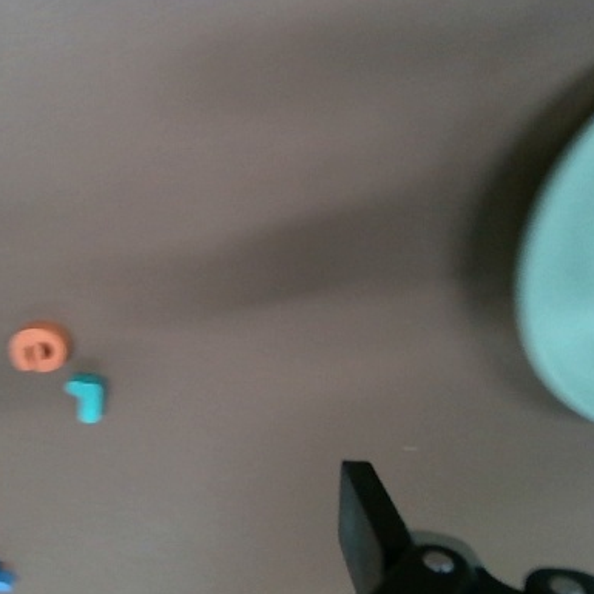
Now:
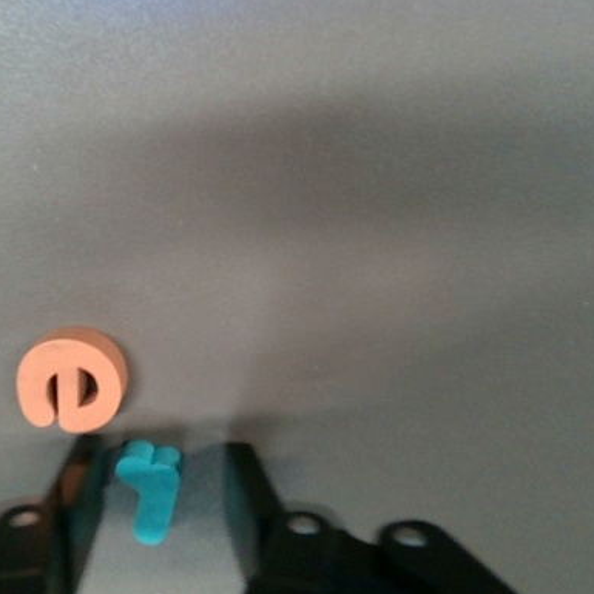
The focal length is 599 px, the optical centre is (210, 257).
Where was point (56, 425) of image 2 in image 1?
[28, 369]
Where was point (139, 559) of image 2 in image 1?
[87, 433]
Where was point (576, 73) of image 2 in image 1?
[255, 185]
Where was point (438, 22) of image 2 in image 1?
[185, 168]
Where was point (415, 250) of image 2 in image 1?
[196, 270]
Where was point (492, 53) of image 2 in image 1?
[214, 179]
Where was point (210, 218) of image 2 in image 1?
[94, 264]
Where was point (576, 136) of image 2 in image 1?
[261, 212]
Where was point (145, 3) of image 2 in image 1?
[45, 170]
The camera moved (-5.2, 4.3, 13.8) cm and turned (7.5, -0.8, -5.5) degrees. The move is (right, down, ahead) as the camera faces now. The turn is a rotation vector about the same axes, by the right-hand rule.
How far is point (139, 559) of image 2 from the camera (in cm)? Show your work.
Match in image 1: (87, 433)
Lens distortion: small
Corrected for the turn = (87, 433) rotated by (-7.5, 0.8, 5.5) degrees = (69, 508)
Parallax in x = 69 - 139 = -70 px
Pixels from centre = 69 - 210 = -141 px
Depth = (focal length * move right - pixels from centre * move ahead) / parallax = (599 * (-5.2) - (-141) * 13.8) / (-70) = (-3114.8 - (-1945.8)) / (-70) = -1169 / (-70) = 16.7 cm
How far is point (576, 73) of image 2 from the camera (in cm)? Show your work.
Match in image 1: (255, 185)
Lens distortion: small
Corrected for the turn = (255, 185) rotated by (-7.5, 0.8, 5.5) degrees = (266, 269)
Parallax in x = 266 - 576 = -310 px
Pixels from centre = 266 - 210 = 56 px
Depth = (focal length * move right - pixels from centre * move ahead) / parallax = (599 * (-5.2) - 56 * 13.8) / (-310) = (-3114.8 - 772.8) / (-310) = -3887.6 / (-310) = 12.5 cm
